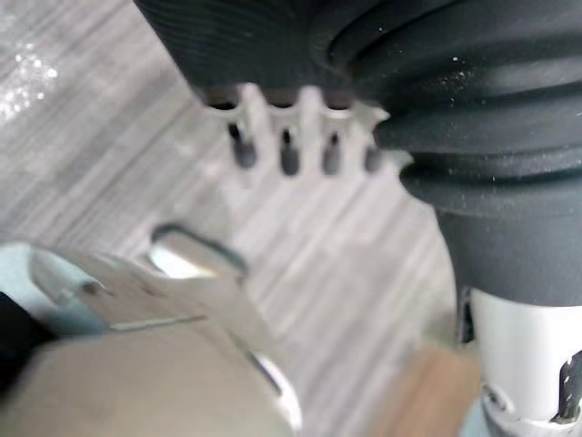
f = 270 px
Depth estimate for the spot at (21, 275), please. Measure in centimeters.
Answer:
Close to 11 cm.
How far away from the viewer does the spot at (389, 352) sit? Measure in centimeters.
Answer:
71 cm, roughly.
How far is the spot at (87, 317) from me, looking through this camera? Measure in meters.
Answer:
Roughly 0.11 m from the viewpoint.
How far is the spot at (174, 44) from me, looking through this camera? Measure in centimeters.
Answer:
7 cm.
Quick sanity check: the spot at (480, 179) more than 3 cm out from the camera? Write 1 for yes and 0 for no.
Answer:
1
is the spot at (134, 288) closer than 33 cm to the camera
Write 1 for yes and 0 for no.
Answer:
1
